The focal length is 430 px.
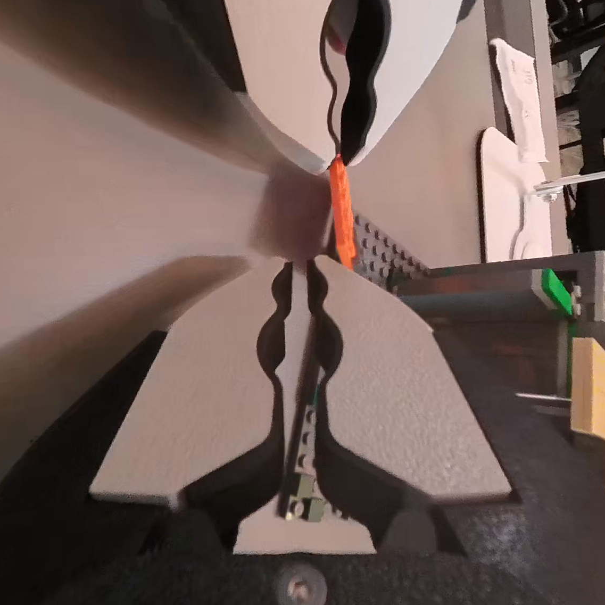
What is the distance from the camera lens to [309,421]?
0.164 metres

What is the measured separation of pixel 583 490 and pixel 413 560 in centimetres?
3.1

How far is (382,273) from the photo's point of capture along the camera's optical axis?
20.4 cm

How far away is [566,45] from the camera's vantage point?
161.3 centimetres

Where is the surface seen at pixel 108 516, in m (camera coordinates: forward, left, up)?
(0.061, 0.027, -0.030)

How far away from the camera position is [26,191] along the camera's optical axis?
0.336 ft

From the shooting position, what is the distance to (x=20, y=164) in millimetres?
102

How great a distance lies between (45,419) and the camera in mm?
104

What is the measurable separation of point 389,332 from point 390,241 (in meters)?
0.123

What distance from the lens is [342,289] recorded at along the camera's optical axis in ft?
0.361

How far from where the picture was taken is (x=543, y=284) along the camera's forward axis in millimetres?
159

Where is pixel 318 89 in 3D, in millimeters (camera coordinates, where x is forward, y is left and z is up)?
(114, -4, 58)

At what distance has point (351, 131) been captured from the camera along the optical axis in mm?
141

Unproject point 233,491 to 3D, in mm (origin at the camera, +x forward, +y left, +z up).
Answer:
(69, 11, -30)
